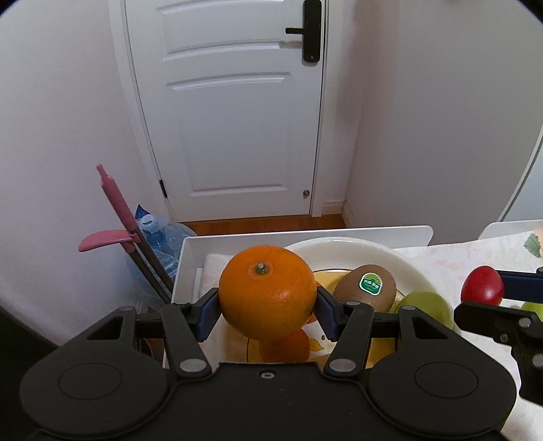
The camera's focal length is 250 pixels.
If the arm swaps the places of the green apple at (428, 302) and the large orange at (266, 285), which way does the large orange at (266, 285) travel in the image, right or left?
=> right
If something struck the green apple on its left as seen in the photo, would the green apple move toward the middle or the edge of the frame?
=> the edge
